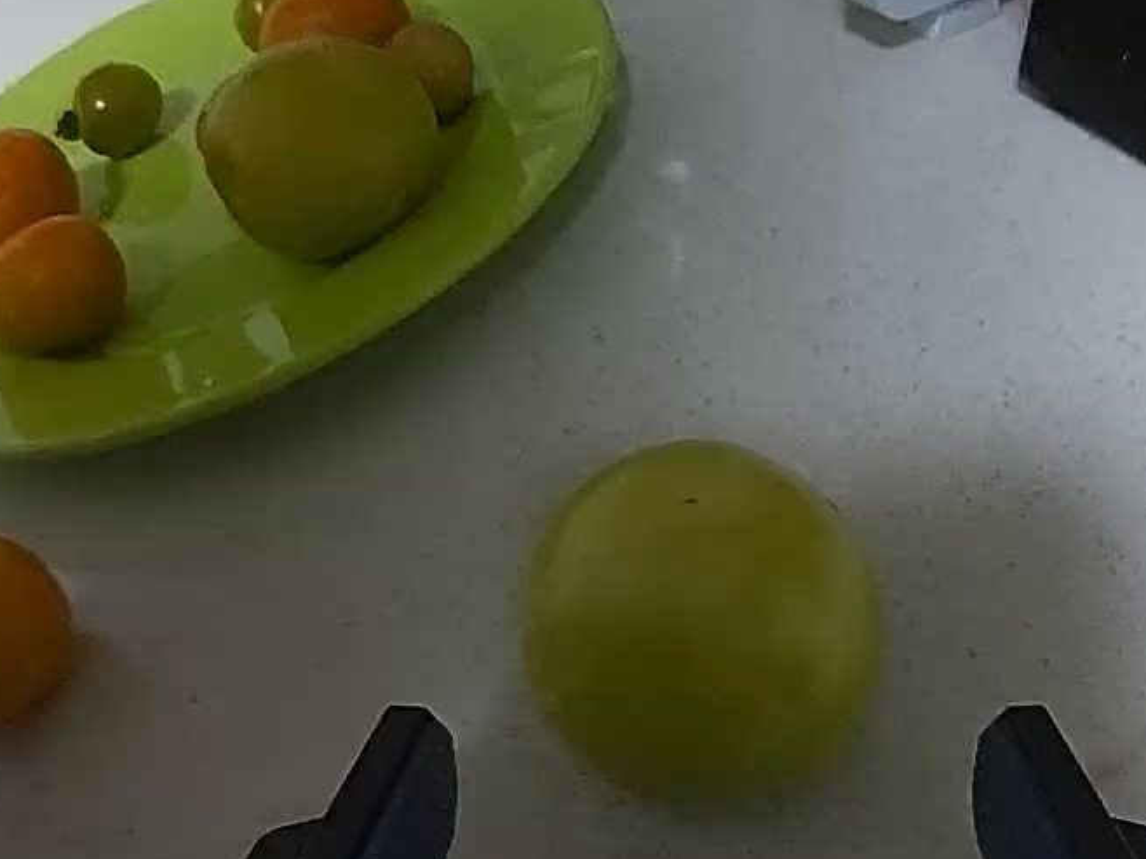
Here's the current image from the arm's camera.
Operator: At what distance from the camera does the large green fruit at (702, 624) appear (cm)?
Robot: 12.4 centimetres.
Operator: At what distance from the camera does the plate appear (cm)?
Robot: 21.4 centimetres.
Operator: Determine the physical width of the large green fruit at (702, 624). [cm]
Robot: 4.5 centimetres.
